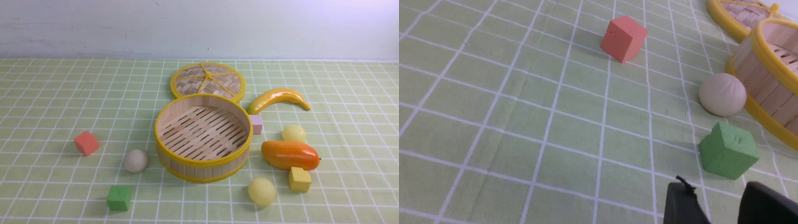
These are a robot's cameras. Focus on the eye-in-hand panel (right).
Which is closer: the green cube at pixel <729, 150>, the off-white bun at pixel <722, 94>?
the green cube

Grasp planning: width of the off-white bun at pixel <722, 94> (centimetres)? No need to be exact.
5 centimetres

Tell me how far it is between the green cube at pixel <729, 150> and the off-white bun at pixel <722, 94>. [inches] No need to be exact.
4 inches

